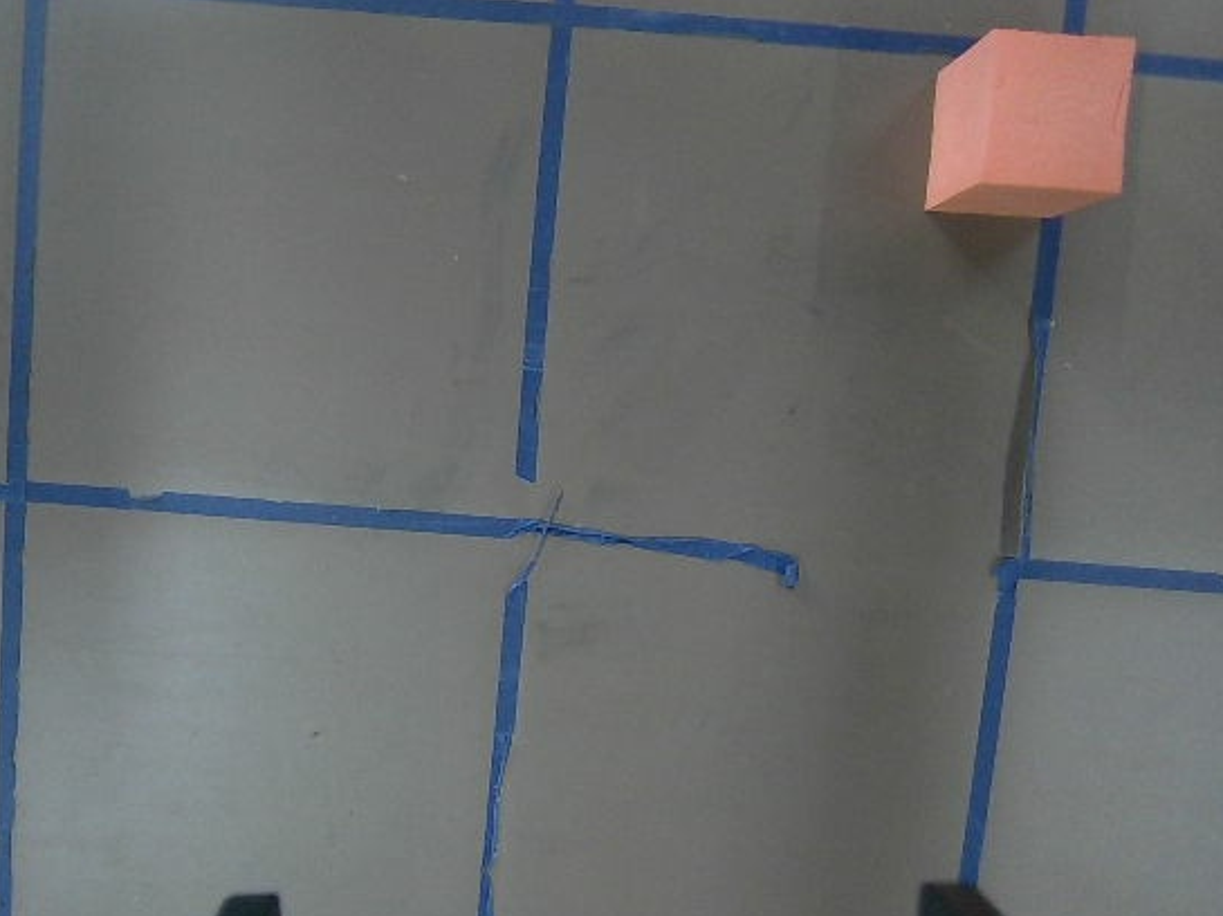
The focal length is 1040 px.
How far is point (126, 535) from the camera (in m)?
0.50
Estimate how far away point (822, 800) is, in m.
0.52
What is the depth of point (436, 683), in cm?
51.2
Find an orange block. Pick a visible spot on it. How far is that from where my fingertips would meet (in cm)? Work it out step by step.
Where the fingertips would meet: pixel (593, 913), depth: about 16.0 cm
Orange block: pixel (1028, 140), depth: about 42.6 cm
Ahead = object depth - fingertip depth = 42.6 - 16.0 = 26.6 cm
Right of the fingertips: about 19.9 cm
Down from the fingertips: about -22.1 cm
Distance = sqrt(ahead^2 + right^2 + down^2) = sqrt(26.6^2 + 19.9^2 + (-22.1)^2) = 39.9 cm
